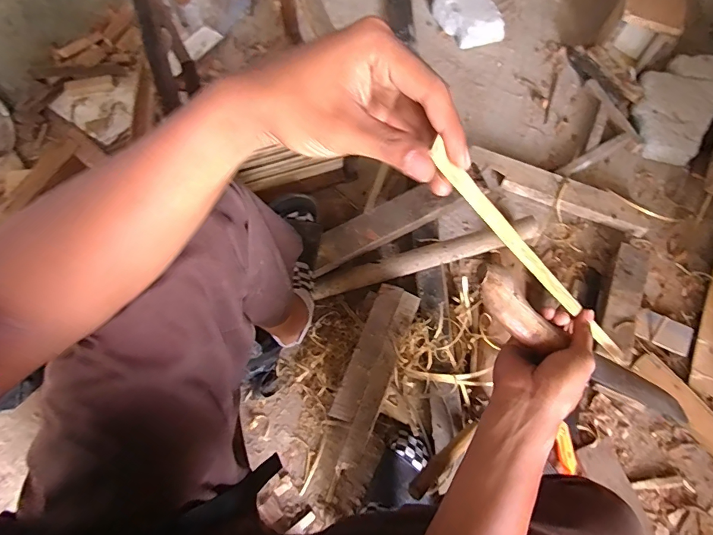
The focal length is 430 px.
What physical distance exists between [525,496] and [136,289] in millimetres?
344

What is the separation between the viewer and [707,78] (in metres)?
0.915

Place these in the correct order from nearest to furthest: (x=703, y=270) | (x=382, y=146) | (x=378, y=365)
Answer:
1. (x=382, y=146)
2. (x=378, y=365)
3. (x=703, y=270)

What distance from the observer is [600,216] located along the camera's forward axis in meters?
0.864

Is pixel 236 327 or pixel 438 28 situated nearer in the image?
pixel 236 327

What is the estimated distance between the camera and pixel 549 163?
959 mm

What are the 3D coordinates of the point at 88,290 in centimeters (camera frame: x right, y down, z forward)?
(-18.0, 1.6, 30.4)

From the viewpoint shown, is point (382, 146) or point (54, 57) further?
point (54, 57)

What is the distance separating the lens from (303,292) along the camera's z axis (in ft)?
2.528

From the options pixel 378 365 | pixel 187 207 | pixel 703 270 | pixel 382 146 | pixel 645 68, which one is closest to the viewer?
pixel 382 146

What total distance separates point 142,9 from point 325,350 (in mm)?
640

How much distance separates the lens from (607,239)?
34.62 inches

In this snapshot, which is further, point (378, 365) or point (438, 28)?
point (438, 28)

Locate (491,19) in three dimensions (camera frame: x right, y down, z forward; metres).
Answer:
(0.320, -0.585, 0.991)

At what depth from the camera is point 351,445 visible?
28.16 inches

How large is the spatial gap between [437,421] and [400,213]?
38.8 cm

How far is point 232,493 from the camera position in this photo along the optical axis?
18.64 inches

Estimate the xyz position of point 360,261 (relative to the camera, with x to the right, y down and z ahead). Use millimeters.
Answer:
(11, -12, 876)

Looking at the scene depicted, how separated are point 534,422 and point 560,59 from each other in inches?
39.30

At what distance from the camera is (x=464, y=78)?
1.029 metres

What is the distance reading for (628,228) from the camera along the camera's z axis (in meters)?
0.854

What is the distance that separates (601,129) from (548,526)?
0.856 meters

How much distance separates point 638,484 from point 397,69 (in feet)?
2.878
